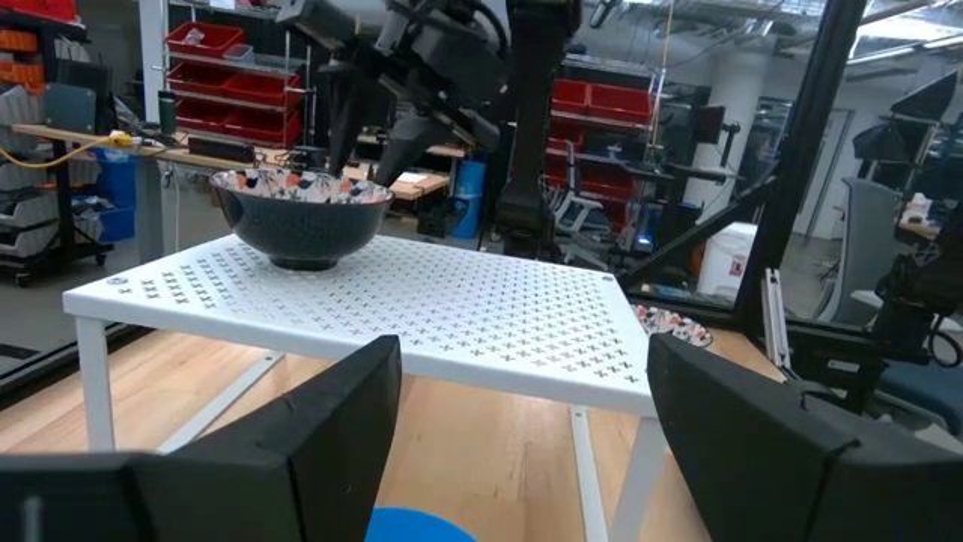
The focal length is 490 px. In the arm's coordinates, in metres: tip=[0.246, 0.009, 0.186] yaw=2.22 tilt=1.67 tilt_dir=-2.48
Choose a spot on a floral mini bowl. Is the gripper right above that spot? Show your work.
Floral mini bowl: at (301, 211)
Going straight down, the gripper lands: below the picture
Gap right in the picture ≈ -0.119 m
Gap up in the picture ≈ 0.187 m
Picture right, in the arm's axes = (cos(yaw), sin(yaw)) = (cos(2.22), sin(2.22)) = (-0.605, 0.797)
Picture up, in the arm's axes = (-sin(yaw), cos(yaw)) = (-0.797, -0.605)
Move = gap right × picture right + gap up × picture up = -0.119 × (-0.605, 0.797) + 0.187 × (-0.797, -0.605) = (-0.077, -0.208) m
Goal = tip + move = (0.246, 0.009) + (-0.077, -0.208) = (0.169, -0.199) m
Length of the move = √((-0.077)² + (-0.208)²) = 0.222 m
Lined up (within 0.02 m)? 0.222 ≥ 0.02, so no
